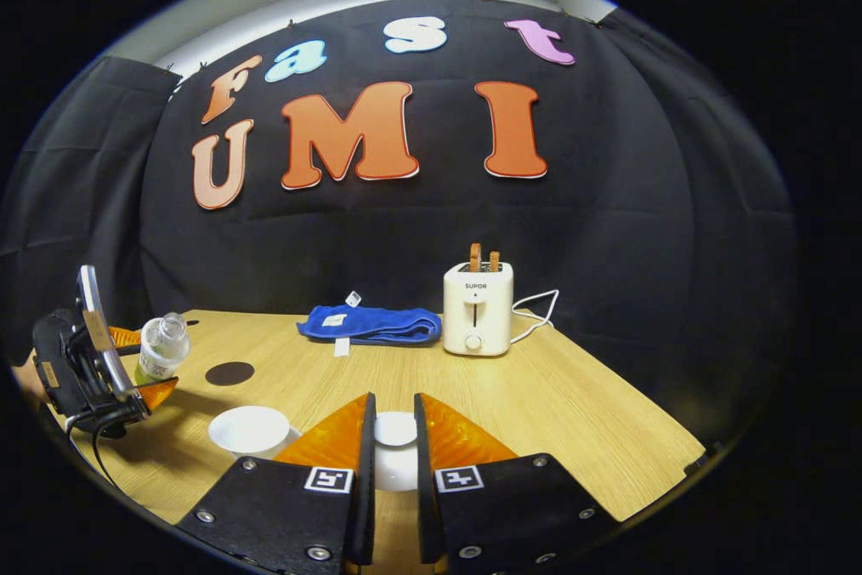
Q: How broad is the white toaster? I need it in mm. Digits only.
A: 112
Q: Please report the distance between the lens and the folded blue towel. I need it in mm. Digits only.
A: 581
